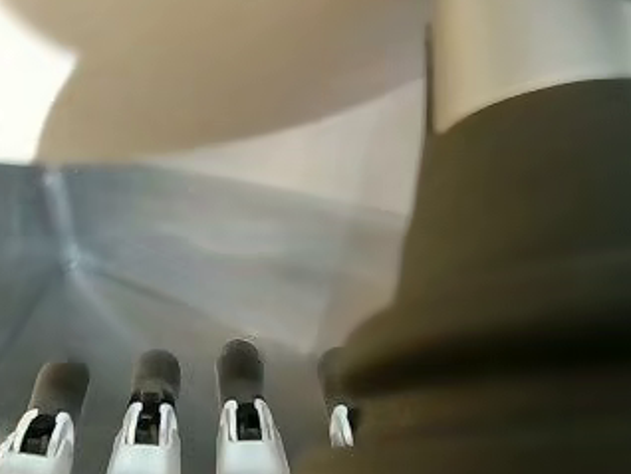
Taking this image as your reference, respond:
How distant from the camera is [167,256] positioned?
650 millimetres

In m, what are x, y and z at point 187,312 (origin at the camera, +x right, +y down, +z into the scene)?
(-0.145, 0.087, 0.681)

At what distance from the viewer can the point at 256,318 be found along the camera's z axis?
2.294ft

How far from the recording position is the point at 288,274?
65.0 cm

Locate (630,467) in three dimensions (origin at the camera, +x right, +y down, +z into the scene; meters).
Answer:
(0.021, 0.016, 0.049)

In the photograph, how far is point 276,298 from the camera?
68.1 centimetres

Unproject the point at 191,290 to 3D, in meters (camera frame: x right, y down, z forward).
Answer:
(-0.140, 0.062, 0.678)

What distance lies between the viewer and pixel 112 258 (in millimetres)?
661

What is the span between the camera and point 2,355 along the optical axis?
58.0 cm

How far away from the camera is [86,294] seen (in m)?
0.657

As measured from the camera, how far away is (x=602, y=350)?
0.053m

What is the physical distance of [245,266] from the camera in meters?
0.648
